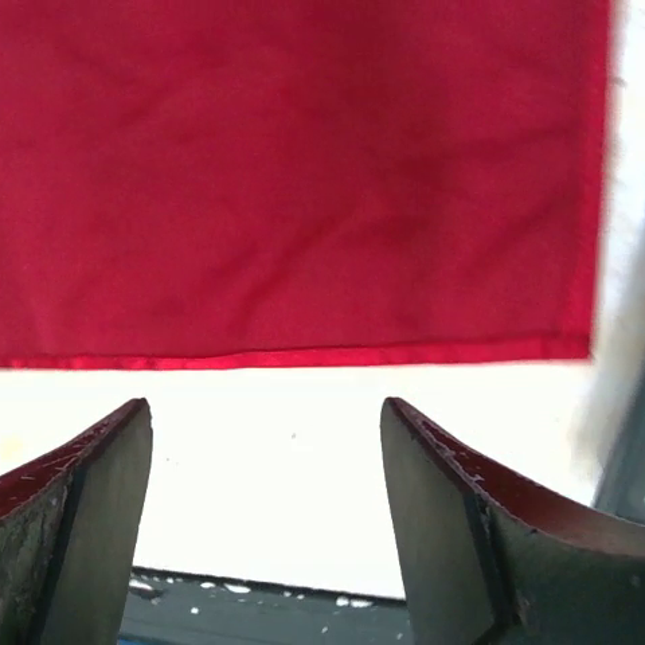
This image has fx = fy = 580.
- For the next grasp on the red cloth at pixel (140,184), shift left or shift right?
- Left
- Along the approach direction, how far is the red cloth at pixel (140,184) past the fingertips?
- 106 millimeters
